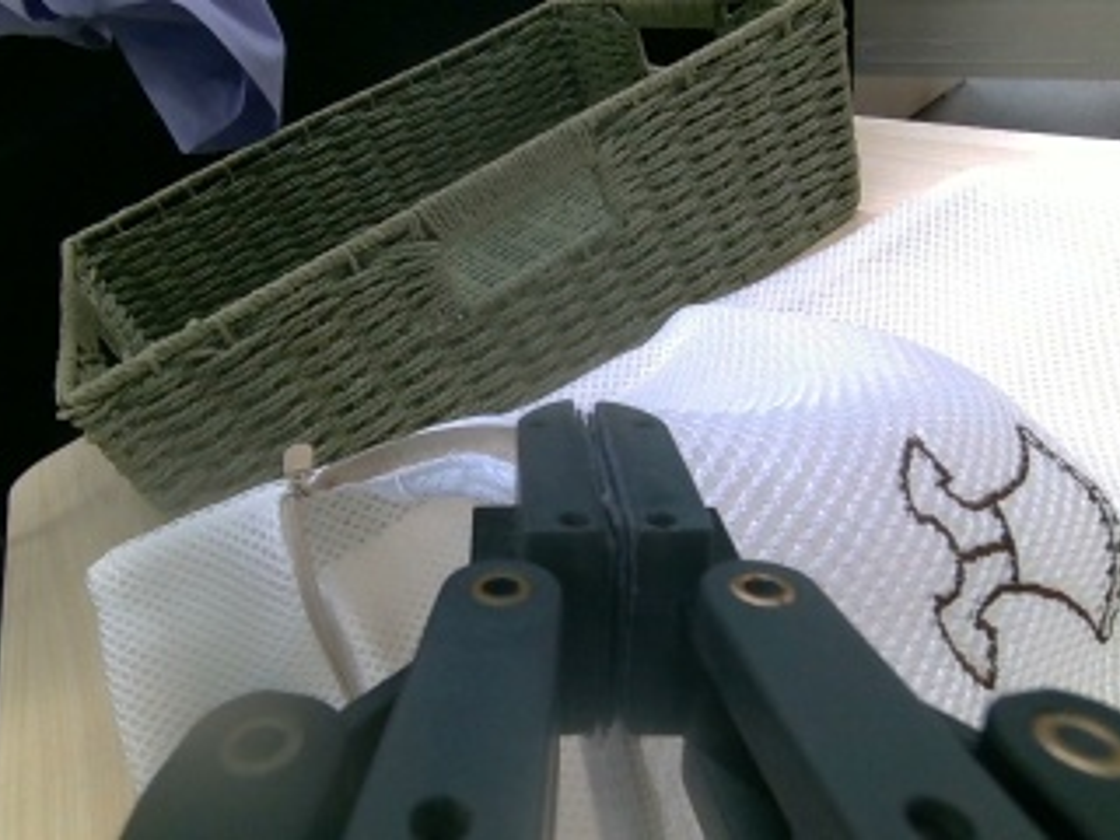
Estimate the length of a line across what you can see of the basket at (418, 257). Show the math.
Physical size: about 37.4 cm
Edge pixels: (73, 424), (844, 56)
Size in the image = sqrt((844 - 73)^2 + (424 - 56)^2) = 854 px
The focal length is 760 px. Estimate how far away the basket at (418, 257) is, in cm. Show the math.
Depth = focal length * physical size / size in the image = 760 * 37.4 / 854 = 33.3 cm
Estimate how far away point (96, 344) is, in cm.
35.3
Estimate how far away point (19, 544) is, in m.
0.446
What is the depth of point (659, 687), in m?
0.082
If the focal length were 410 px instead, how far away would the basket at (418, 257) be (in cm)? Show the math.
Depth = focal length * physical size / size in the image = 410 * 37.4 / 854 = 18.0 cm
